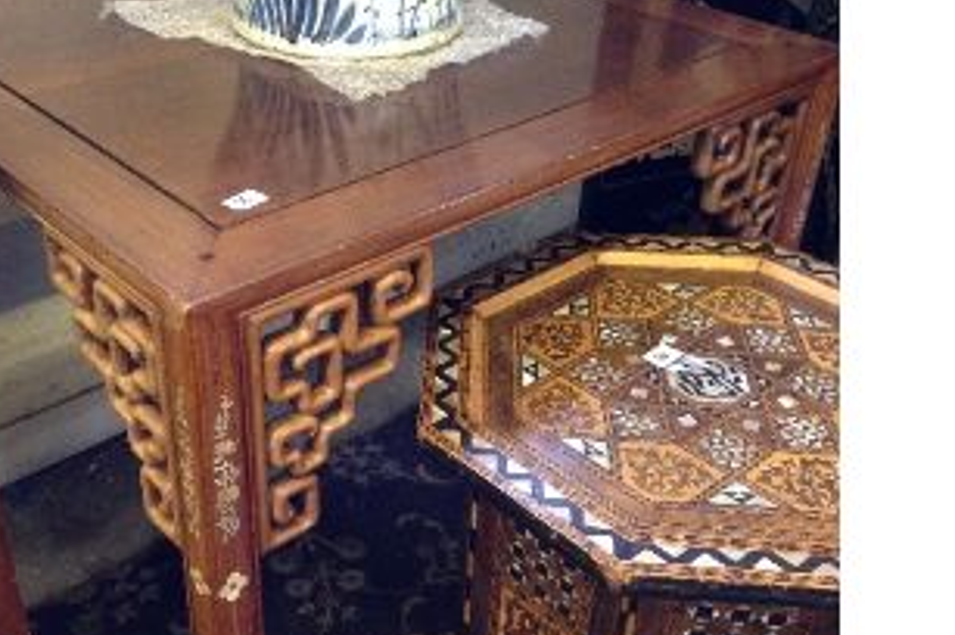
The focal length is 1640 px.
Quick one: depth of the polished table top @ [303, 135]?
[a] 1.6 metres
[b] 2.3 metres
[a] 1.6 metres
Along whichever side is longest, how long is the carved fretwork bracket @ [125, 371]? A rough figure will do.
0.3 metres
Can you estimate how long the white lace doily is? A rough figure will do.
0.5 metres
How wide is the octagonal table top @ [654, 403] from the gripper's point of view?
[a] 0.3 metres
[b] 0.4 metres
[b] 0.4 metres
